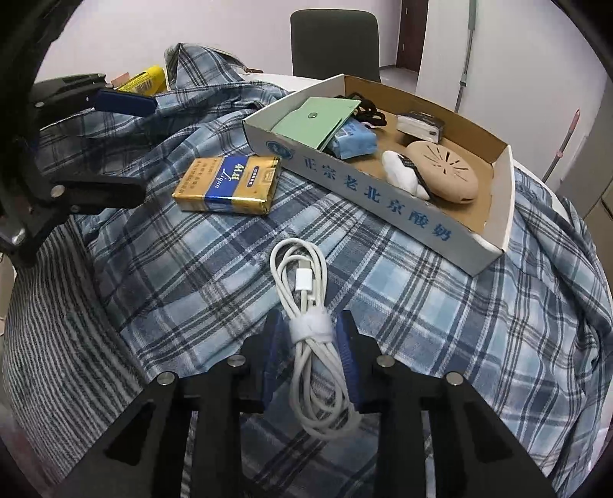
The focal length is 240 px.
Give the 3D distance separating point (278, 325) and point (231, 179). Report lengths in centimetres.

Close to 13.1 cm.

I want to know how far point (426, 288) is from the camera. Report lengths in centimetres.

It's roughly 14.6 cm from the lens.

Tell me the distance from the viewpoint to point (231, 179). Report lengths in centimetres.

It's 18.2 cm away.

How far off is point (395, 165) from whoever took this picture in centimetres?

About 16.1 cm.

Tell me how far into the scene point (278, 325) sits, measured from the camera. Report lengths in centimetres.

Estimated at 10.7 cm.

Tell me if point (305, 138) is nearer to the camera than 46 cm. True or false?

true

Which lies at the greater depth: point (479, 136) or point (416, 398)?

Point (479, 136), by depth.

